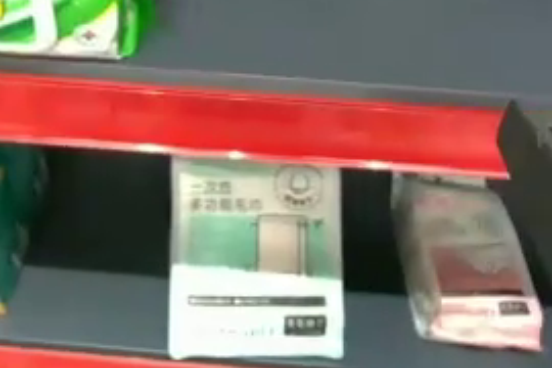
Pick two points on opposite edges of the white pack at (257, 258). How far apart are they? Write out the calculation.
Physical size ≈ 16.1 cm
Endpoints: (172, 258), (340, 258)
Apparent size = 340 − 172 = 168 px
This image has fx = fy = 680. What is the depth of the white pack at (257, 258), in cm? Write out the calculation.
Depth = focal length × physical size / apparent size = 680 × 16.1 / 168 = 65.2 cm
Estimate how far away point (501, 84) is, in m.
0.365
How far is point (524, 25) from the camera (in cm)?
40.0
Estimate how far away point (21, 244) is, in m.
0.684
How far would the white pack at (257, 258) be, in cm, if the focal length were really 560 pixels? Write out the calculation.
Depth = focal length × physical size / apparent size = 560 × 16.1 / 168 = 53.7 cm
